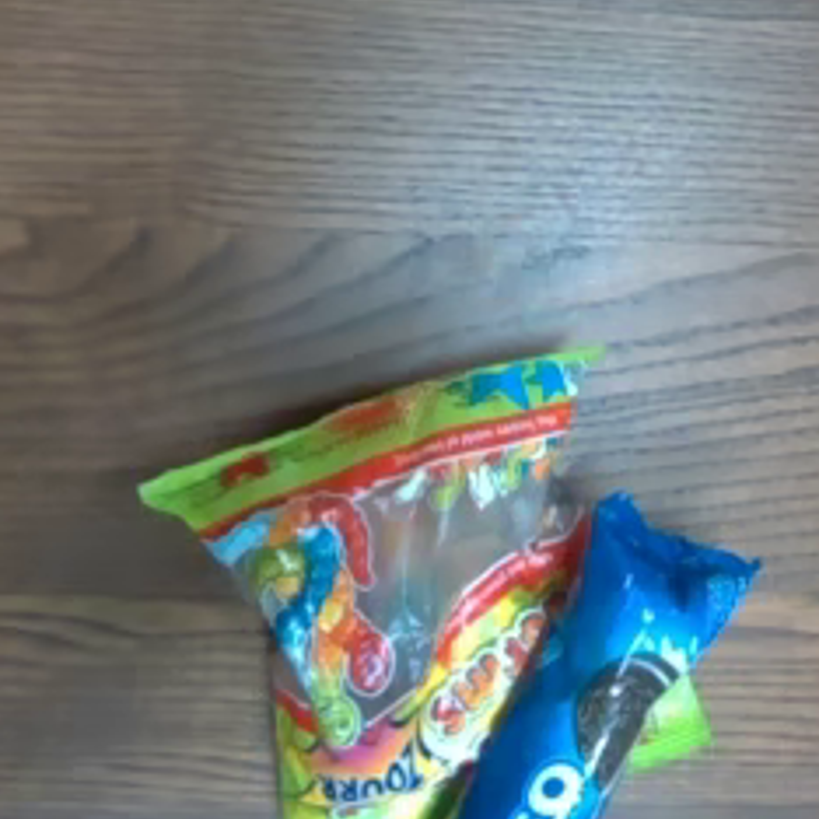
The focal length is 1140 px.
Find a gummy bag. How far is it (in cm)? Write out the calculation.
Location: (390, 523)
Opposite edges: (361, 403), (482, 738)
Size in pixels = √((482 − 361)² + (738 − 403)²) = 356 px
Real size ≈ 11.2 cm
Distance from the camera = focal length × real size / size in pixels = 1140 × 11.2 / 356 = 35.9 cm
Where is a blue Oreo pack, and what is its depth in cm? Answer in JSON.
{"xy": [663, 586], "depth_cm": 34.2}
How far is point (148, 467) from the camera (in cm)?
37.7
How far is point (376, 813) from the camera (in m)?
0.352
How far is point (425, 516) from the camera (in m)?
0.333
